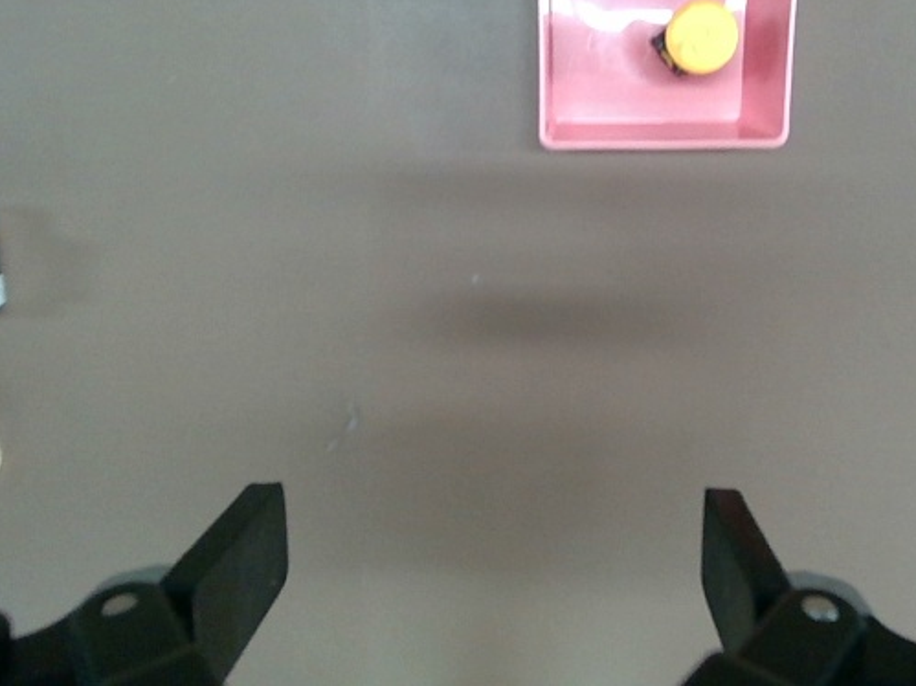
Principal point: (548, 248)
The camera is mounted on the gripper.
### In inches, what is the displacement from the camera's optical center to the yellow button? Use the axes x right, y up, z backward.
3.3, 4.6, -15.1

